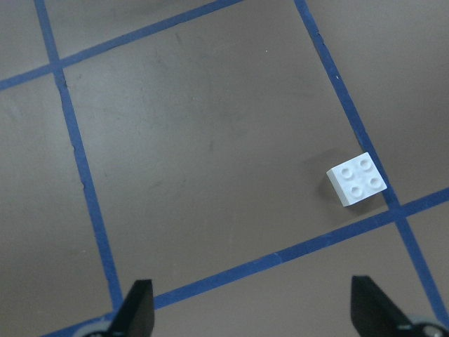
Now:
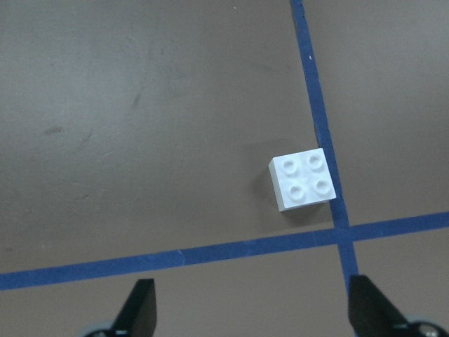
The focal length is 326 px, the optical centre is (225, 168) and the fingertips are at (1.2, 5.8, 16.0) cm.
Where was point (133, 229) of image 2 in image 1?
[236, 244]
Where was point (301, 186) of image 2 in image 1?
[358, 185]
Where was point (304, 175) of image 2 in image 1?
[359, 176]
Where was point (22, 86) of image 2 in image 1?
[122, 155]
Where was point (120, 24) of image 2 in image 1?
[181, 87]
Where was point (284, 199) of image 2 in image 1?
[347, 198]
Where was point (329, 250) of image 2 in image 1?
[389, 227]
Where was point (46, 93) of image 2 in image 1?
[142, 156]
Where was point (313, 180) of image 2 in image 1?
[367, 179]
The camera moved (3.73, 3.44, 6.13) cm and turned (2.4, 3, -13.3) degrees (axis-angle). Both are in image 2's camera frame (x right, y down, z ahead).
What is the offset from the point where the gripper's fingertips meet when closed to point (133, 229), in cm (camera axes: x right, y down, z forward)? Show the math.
Match in image 1: (236, 244)
Lens distortion: small
Without the rotation = (236, 244) rotated by (-2.4, -3, 13.3) degrees = (200, 257)
Shift in x = 200 − 133 = 67 px
Pixels from centre = 200 − 225 = -25 px
Depth = (focal length × move right − pixels from centre × move ahead) ÷ shift = (326 × 3.73 − (-25) × 6.13) ÷ 67 = (1215.98 − (-153.25)) ÷ 67 = 1369.23 ÷ 67 = 20.4 cm
Right of the camera = (x − centre x) × depth ÷ focal length = (133 − 225) × 20.4 ÷ 326 = -5.8 cm
Down from the camera = (y − centre y) × depth ÷ focal length = (229 − 168) × 20.4 ÷ 326 = 3.8 cm
From the fingertips = (right, down, depth) − fingertips = (-5.8, 3.8, 20.4) − (1.2, 5.8, 16.0) = (-7.0, -2.0, 4.4) cm
If I closed now, would that point be between the fingertips? no
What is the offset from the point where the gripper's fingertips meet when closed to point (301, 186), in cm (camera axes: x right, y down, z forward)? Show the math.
Match in image 1: (358, 185)
Lens distortion: small
Without the rotation = (358, 185) rotated by (-2.4, -3, 13.3) degrees = (330, 226)
Shift in y = 226 − 186 = 40 px
Pixels from centre = 226 − 168 = 58 px
Depth = (focal length × move down − pixels from centre × move ahead) ÷ shift = (326 × 3.44 − 58 × 6.13) ÷ 40 = (1121.44 − 355.54) ÷ 40 = 765.9 ÷ 40 = 19.1 cm
Right of the camera = (x − centre x) × depth ÷ focal length = (301 − 225) × 19.1 ÷ 326 = 4.5 cm
Down from the camera = (y − centre y) × depth ÷ focal length = (186 − 168) × 19.1 ÷ 326 = 1.1 cm
From the fingertips = (right, down, depth) − fingertips = (4.5, 1.1, 19.1) − (1.2, 5.8, 16.0) = (3.3, -4.7, 3.1) cm
If I closed now, would that point be between the fingertips? no
